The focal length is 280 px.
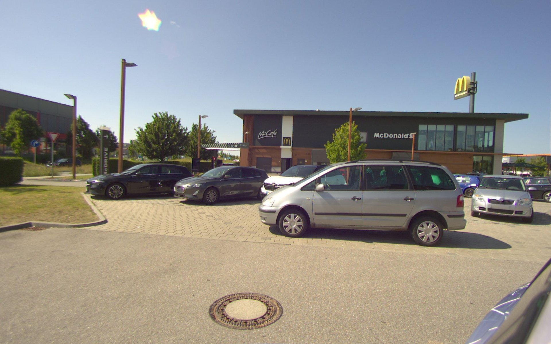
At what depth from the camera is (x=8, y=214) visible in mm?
7274

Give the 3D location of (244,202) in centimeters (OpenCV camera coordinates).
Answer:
(-108, 131, 1143)

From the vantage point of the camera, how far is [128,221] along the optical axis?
23.7 ft

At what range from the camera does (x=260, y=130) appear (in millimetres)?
44510

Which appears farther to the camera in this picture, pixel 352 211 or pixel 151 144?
pixel 151 144

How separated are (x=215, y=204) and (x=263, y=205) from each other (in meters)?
4.61

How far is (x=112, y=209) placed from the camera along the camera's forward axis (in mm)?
8992

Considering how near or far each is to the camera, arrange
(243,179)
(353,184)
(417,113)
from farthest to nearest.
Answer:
(417,113), (243,179), (353,184)

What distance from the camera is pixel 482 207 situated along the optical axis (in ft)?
31.9

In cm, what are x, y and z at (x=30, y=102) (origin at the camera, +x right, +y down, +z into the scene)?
(-4539, -1205, 5361)

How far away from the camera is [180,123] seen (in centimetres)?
3007

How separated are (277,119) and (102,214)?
37639mm

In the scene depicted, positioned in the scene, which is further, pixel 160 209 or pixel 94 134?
pixel 94 134

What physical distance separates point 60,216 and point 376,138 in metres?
41.2

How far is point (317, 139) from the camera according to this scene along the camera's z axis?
1709 inches

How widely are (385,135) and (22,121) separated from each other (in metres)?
55.1

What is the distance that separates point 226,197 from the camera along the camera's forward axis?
36.8 feet

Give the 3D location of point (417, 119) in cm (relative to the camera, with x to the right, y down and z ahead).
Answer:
(2126, -693, 4149)

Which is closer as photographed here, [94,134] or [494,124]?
[494,124]

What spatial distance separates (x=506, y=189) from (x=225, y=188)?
9.81m

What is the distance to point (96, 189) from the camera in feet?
35.4

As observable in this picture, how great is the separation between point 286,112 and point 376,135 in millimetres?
13593

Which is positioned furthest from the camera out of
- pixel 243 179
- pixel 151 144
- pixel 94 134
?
pixel 94 134
